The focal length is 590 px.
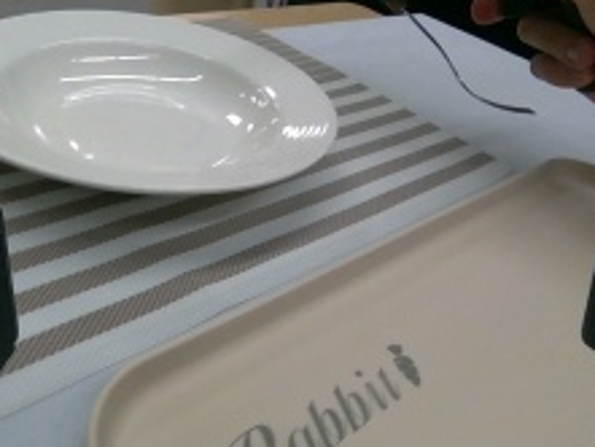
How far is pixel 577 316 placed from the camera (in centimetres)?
28.9

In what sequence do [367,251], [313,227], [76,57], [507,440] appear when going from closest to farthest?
[507,440]
[367,251]
[313,227]
[76,57]

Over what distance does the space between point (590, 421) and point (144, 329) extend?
175 millimetres

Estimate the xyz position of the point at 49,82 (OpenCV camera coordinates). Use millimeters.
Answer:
(-144, -82, 325)

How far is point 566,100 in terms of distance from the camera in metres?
0.557

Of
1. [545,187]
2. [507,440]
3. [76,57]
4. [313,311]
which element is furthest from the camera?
[545,187]

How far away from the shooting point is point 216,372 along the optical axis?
207 millimetres

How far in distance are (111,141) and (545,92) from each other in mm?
425

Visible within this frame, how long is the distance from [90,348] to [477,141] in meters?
0.328

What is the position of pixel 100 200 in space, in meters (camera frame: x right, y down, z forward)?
(-0.095, -0.011, 0.273)

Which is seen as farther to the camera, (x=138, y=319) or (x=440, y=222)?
(x=440, y=222)

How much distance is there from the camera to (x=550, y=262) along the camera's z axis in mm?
322

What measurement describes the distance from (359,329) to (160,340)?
8.1cm

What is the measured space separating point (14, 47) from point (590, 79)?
0.333 m

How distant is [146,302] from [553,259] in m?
0.218

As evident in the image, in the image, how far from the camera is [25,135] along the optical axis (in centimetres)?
26.6

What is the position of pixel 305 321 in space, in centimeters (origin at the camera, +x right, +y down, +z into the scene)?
(0.3, 4.0, 23.9)

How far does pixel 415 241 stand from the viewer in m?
0.298

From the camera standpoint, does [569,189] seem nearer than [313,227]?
No

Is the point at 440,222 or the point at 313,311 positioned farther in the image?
the point at 440,222

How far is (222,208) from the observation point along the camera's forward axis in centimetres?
29.3

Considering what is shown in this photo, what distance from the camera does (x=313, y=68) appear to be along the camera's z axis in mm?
486

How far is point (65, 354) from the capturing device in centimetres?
20.0
